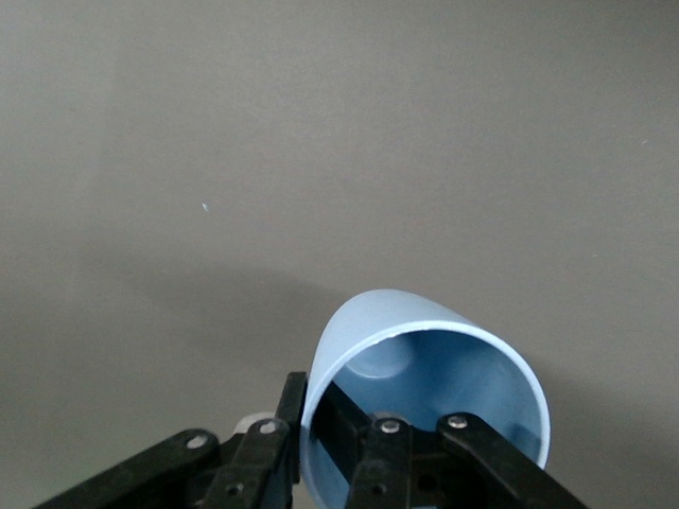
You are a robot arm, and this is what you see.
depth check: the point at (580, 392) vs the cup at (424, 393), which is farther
point at (580, 392)
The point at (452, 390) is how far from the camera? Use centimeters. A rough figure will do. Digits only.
19
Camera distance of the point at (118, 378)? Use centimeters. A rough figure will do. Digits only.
43
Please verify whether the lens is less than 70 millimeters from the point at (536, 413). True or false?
False
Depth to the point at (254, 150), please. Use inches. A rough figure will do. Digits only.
15
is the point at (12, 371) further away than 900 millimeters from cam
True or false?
False
